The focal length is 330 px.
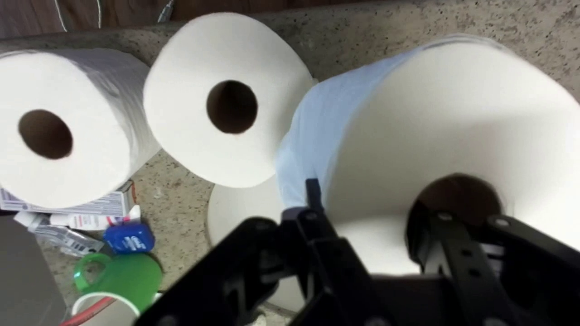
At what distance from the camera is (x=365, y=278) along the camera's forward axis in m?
0.09

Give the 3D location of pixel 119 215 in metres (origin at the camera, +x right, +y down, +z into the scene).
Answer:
(-0.205, 0.062, 0.394)

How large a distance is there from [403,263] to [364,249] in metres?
0.02

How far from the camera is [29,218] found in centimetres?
40.5

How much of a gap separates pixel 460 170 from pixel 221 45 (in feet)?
0.61

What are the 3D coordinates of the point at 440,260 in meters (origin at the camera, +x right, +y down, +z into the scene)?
(0.044, 0.029, 0.098)

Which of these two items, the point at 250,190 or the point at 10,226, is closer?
the point at 250,190

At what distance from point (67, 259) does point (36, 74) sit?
0.30 meters

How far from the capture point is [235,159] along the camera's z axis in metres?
0.28

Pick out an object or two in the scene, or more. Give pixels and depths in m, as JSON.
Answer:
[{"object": "corner roll", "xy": [95, 177], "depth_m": 0.283}, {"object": "held roll", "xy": [443, 113], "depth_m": 0.126}]

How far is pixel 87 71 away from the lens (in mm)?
255

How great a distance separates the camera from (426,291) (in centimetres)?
9.0

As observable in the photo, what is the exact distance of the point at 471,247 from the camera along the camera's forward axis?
0.10 m

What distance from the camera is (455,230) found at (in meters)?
0.11

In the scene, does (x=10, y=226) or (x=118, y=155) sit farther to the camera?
(x=10, y=226)

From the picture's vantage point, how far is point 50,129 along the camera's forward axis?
11.25 inches

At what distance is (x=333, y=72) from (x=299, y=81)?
0.12m

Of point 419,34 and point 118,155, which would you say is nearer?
point 118,155
